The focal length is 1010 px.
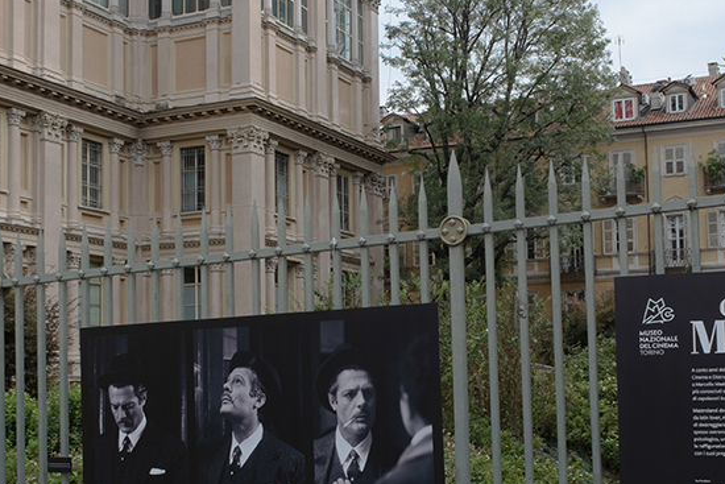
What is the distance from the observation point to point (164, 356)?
17.4 feet

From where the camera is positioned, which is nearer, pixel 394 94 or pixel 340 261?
pixel 340 261

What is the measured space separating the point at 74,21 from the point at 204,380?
3034 cm

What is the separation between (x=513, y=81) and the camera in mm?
36122

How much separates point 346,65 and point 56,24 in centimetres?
1139

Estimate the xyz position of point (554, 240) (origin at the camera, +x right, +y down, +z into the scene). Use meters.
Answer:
(0.86, -0.01, 4.49)

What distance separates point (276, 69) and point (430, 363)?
31.5 metres

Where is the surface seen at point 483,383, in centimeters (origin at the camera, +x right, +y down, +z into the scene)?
(146, 170, 1203)

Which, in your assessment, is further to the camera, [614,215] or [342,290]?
[342,290]

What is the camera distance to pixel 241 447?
198 inches

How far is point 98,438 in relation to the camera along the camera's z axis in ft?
17.8

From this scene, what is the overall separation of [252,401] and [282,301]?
52 centimetres

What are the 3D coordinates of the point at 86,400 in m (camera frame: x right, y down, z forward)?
(-1.46, 0.85, 5.49)

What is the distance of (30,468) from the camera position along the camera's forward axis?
6645 mm

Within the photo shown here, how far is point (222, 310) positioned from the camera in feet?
18.7

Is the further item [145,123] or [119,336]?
[145,123]

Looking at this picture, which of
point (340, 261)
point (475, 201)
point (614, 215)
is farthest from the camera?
point (475, 201)

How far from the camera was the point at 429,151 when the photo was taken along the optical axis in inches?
1552

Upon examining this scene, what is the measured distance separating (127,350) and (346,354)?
4.22 ft

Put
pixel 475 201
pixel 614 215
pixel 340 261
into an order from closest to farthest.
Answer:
pixel 614 215 < pixel 340 261 < pixel 475 201

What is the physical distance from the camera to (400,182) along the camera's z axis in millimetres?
48572

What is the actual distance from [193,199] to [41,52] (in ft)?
21.5

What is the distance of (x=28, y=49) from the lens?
31723 millimetres
